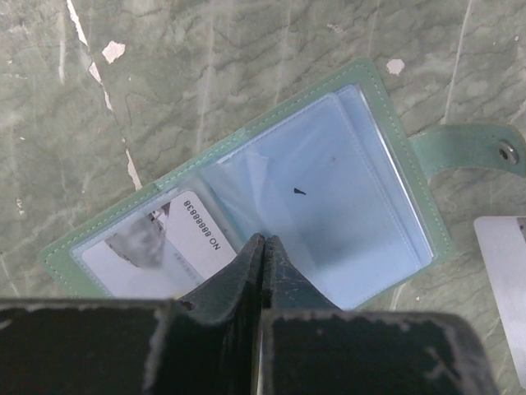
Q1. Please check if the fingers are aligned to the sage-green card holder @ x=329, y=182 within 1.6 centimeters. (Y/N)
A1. N.

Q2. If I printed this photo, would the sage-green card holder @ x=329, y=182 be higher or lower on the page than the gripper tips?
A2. Higher.

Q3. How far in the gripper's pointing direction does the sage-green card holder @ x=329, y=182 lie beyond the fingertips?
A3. 2.3 centimeters.

